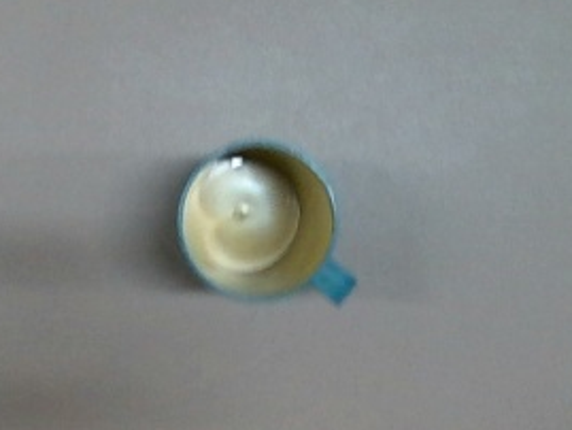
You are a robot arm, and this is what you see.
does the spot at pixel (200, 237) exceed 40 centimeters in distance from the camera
yes

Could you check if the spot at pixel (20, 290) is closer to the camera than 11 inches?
no

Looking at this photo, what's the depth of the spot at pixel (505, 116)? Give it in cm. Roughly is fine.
53 centimeters

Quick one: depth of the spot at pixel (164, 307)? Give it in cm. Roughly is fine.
51 centimeters

